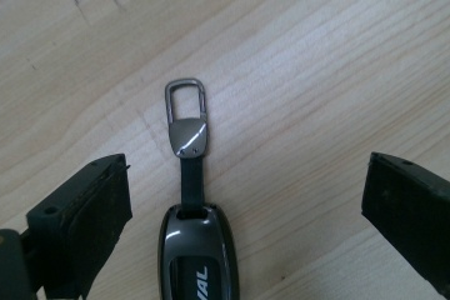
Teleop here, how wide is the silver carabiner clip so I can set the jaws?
2.1 cm.
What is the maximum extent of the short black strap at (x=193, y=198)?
2.9 cm.
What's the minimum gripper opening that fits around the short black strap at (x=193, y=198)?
1.1 cm.
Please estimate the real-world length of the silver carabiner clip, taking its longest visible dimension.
4.3 cm.
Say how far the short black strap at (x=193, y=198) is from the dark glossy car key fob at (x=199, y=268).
3.5 cm.
